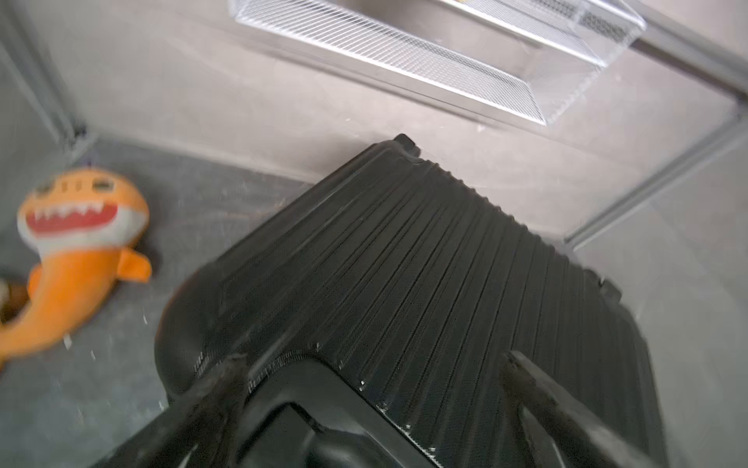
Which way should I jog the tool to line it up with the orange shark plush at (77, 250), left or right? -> Hmm, left.
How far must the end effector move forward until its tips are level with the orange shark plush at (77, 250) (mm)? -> 195 millimetres.
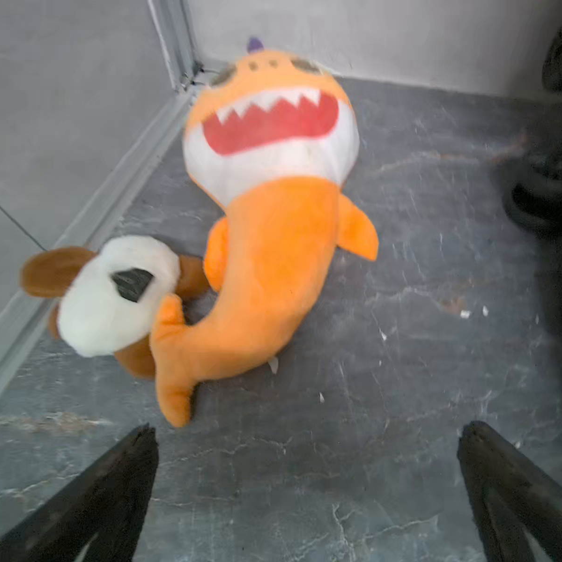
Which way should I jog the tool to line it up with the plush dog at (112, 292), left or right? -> Hmm, left.
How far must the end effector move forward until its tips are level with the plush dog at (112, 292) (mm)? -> 87 millimetres.
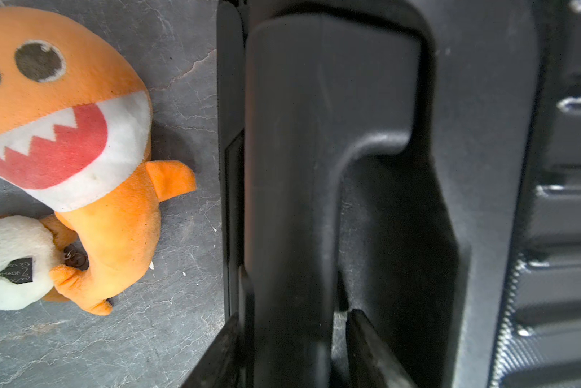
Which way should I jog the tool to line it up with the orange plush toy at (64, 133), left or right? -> Hmm, left.
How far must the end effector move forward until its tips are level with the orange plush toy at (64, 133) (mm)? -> 83 millimetres.
